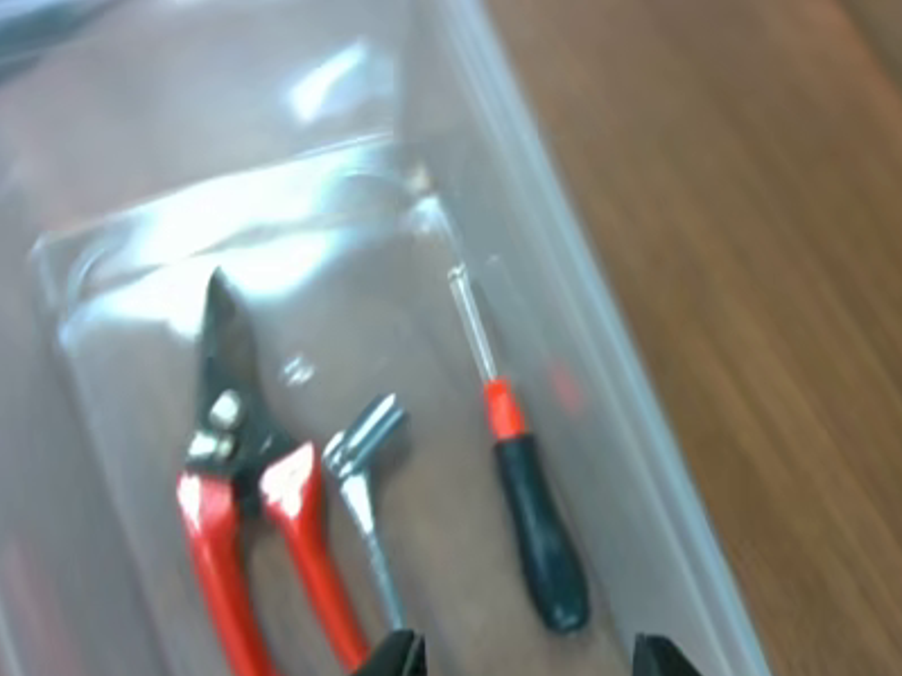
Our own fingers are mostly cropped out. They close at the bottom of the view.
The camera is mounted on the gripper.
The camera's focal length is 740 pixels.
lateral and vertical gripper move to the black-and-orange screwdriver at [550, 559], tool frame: right: 0.01 metres / down: 0.10 metres
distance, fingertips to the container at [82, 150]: 0.30 metres
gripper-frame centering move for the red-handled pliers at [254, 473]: left: 0.10 metres / down: 0.07 metres
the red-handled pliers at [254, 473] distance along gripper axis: 0.16 metres
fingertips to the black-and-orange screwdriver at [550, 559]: 0.18 metres
